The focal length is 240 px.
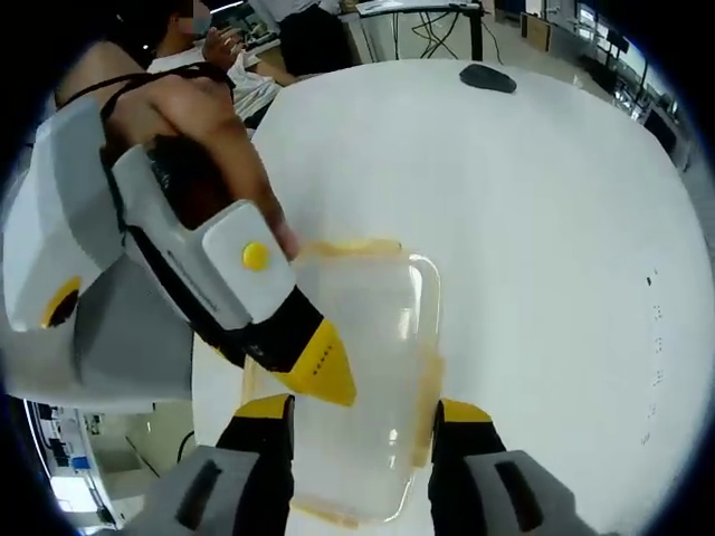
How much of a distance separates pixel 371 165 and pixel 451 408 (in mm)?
246

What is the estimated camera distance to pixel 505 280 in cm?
17.6

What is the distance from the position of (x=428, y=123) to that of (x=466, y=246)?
184 millimetres

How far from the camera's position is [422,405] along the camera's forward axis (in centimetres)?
16.7

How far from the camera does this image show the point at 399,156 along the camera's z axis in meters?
0.24

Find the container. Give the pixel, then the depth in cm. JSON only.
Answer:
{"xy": [369, 369], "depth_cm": 18.6}

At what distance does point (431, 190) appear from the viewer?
0.705ft

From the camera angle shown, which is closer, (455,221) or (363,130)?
(455,221)

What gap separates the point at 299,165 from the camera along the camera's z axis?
10.76 inches

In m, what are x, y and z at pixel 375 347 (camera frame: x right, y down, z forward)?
(0.014, 0.051, 0.189)

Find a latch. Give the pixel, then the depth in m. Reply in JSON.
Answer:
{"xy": [431, 369], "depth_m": 0.174}

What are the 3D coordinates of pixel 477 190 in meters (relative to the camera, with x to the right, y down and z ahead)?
(0.120, -0.097, 0.203)

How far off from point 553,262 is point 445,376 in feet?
0.49

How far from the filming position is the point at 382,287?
20.2cm

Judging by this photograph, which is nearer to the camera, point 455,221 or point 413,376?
point 413,376

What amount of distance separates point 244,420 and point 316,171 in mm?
269

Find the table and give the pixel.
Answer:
(560, 225)

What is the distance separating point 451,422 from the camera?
7.8 centimetres

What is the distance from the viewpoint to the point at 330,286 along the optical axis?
21.5cm

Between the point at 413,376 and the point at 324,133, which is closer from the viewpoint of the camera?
the point at 413,376
